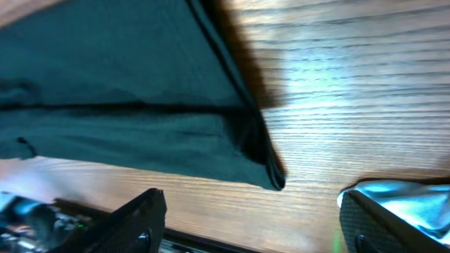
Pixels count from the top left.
how far left-right is the garment located at (123, 92) relative to the hand
Answer: left 11.0 centimeters
How far ahead of the fingertips, along the approach axis, is the garment located at (123, 92)?
Answer: 13.2 centimeters
